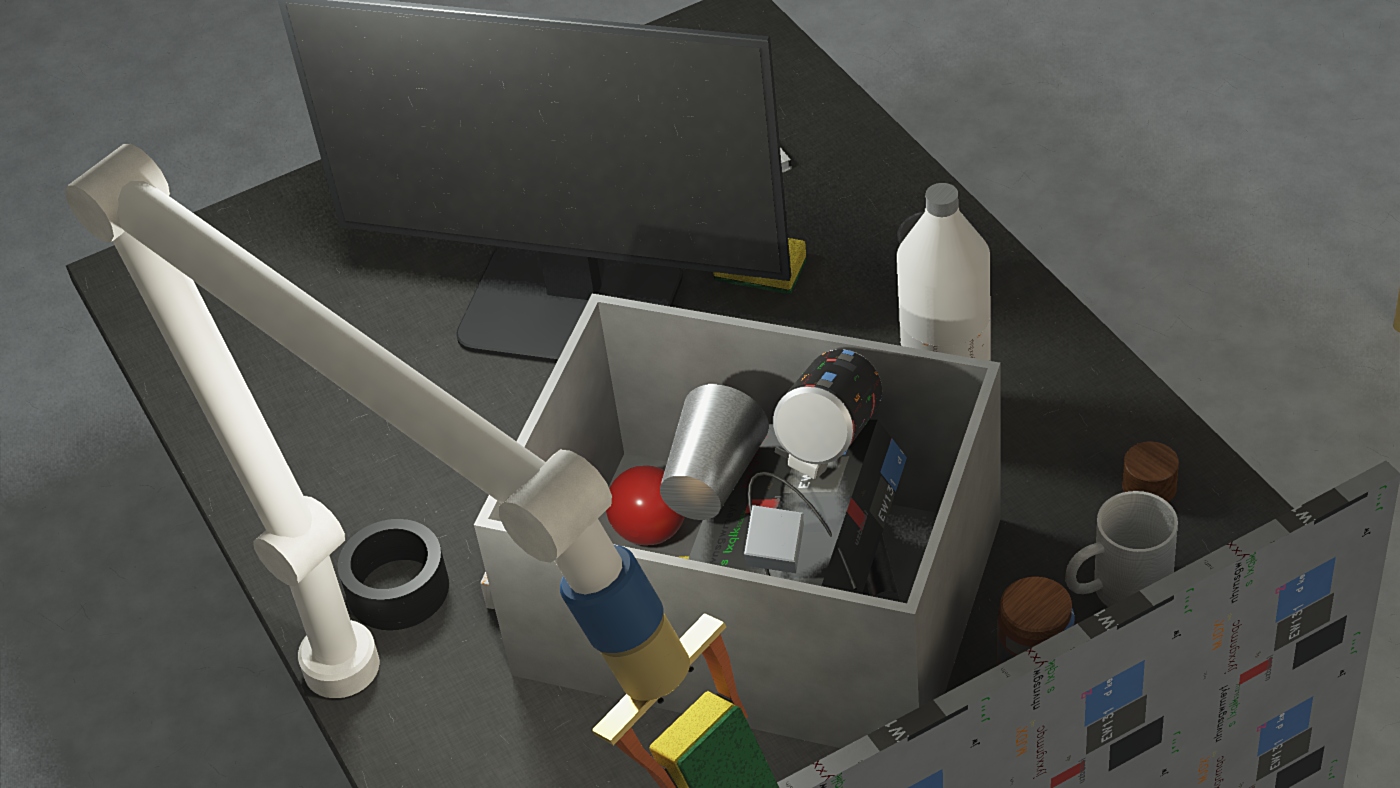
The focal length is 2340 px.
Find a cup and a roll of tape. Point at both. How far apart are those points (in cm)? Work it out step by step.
Cup: pixel (711, 449), depth ≈ 213.5 cm
Roll of tape: pixel (382, 551), depth ≈ 231.4 cm
Gap across the image ≈ 34.1 cm
Depth gap = 231.4 - 213.5 = 17.9 cm
Straight-line distance = √(gap across the image² + depth gap²) = √(34.1² + 17.9²) = 38.5 cm
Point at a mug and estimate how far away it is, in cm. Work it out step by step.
Position in the image: (1128, 547)
Edges: (1102, 601), (1160, 498)
Span in the image = √((1160 - 1102)² + (601 - 498)²) = 118 px
True span ≈ 11.1 cm
Distance = focal length × true span / span in the image = 2340 × 11.1 / 118 = 220.1 cm
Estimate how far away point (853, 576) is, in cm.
211.5
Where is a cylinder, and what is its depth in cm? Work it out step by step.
Position in the image: (1151, 470)
Edges: (1123, 468), (1177, 473)
Span in the image = √((1177 - 1123)² + (473 - 468)²) = 54 px
True span ≈ 5.1 cm
Distance = focal length × true span / span in the image = 2340 × 5.1 / 54 = 221.0 cm
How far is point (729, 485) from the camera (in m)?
2.14
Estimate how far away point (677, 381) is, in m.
2.29
